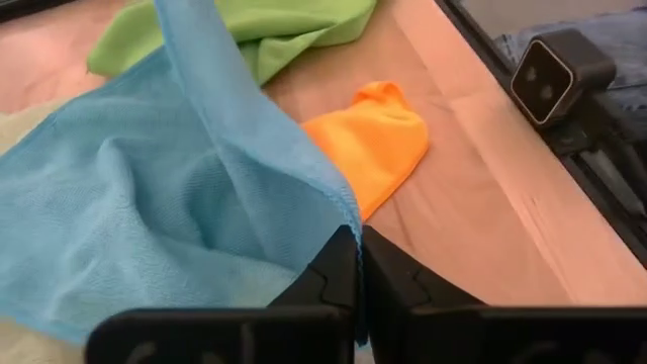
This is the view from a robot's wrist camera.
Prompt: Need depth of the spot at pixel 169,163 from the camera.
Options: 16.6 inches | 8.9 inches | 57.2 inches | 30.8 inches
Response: 8.9 inches

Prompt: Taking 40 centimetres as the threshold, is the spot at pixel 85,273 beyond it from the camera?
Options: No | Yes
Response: No

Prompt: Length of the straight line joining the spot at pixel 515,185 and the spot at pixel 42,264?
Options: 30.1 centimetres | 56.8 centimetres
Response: 30.1 centimetres

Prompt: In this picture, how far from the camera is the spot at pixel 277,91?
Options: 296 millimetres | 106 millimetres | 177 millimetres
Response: 296 millimetres

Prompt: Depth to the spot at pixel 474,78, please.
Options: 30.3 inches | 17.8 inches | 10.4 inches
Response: 10.4 inches

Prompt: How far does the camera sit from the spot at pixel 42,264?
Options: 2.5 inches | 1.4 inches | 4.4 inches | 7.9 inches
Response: 7.9 inches

